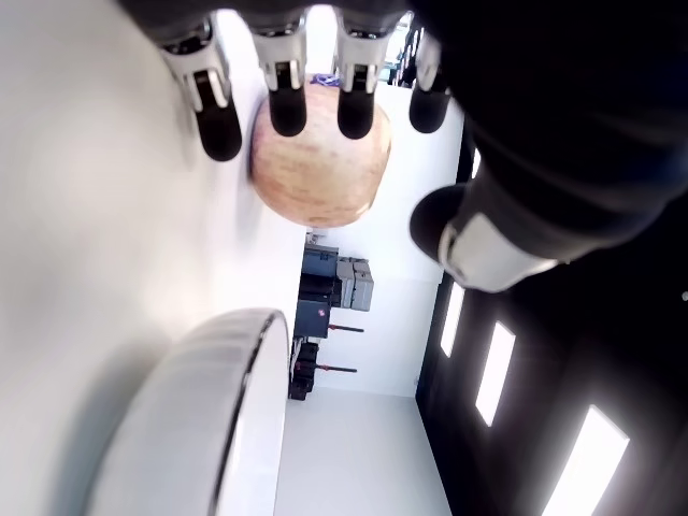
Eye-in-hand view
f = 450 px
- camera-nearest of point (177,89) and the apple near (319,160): point (177,89)
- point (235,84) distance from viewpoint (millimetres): 175
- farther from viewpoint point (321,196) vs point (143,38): point (321,196)
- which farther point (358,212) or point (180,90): point (358,212)
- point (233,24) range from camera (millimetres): 152
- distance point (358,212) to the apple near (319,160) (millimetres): 39
